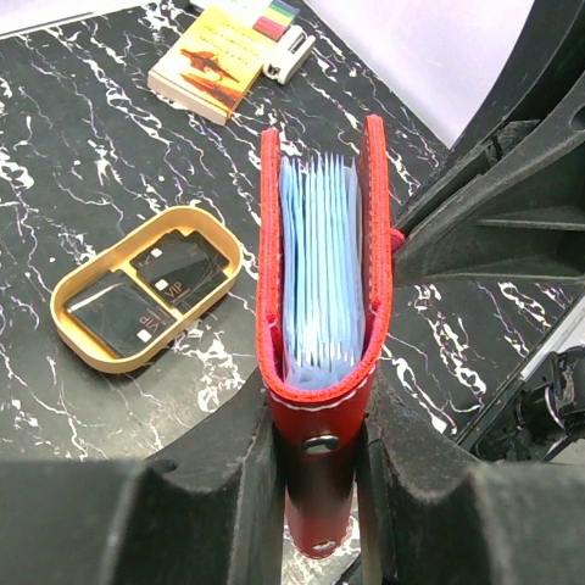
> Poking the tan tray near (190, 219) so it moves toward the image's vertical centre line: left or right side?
left
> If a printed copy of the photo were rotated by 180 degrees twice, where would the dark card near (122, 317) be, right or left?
left
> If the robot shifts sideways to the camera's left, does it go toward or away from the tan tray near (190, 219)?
toward
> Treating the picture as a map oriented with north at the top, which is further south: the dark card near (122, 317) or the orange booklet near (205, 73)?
the dark card
